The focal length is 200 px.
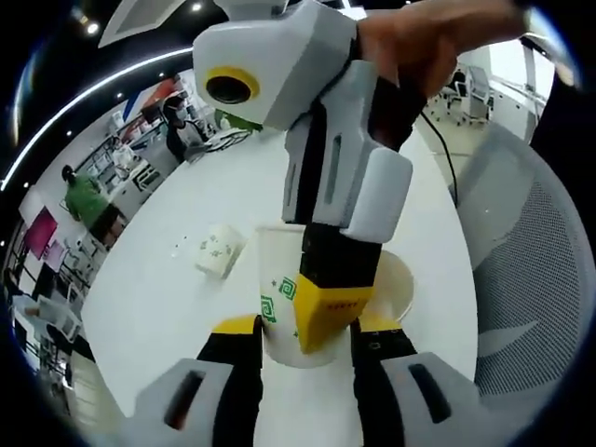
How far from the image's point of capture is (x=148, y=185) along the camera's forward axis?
1.97 m

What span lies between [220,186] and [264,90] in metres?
0.56

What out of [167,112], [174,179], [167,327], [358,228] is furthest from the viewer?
[167,112]

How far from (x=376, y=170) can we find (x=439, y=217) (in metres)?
0.31

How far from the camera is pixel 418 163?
0.40 metres

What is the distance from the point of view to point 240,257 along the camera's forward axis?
1.141ft

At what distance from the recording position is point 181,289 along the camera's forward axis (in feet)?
1.08

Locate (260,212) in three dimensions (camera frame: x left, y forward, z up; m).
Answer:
(0.092, 0.421, 0.024)

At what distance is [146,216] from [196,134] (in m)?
1.16

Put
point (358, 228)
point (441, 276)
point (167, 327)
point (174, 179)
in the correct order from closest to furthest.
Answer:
point (358, 228), point (441, 276), point (167, 327), point (174, 179)

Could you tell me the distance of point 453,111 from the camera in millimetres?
2359

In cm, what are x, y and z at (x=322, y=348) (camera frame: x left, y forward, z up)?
(-1.1, 9.2, -6.8)

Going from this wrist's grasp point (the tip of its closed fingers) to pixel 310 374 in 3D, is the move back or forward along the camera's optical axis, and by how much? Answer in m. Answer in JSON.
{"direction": "forward", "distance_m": 0.063}

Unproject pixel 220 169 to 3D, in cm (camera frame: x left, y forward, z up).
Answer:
(30.9, 67.4, 20.2)

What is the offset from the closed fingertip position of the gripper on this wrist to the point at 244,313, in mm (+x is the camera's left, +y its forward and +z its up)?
(86, 143, -85)

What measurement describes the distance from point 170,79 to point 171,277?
666.2cm

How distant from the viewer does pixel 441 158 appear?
1618 millimetres

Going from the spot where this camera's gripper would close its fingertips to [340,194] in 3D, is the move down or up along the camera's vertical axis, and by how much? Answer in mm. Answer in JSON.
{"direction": "up", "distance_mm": 60}

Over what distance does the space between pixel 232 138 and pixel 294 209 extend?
1.00 metres

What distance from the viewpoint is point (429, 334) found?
6.94 inches

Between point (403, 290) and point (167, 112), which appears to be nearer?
point (403, 290)

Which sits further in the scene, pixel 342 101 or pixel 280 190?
pixel 280 190

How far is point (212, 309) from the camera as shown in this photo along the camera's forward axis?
28.4 cm

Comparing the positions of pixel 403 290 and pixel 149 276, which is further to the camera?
pixel 149 276

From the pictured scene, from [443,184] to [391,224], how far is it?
384 millimetres

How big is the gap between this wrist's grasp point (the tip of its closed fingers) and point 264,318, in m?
0.03

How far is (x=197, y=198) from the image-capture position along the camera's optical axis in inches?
22.38
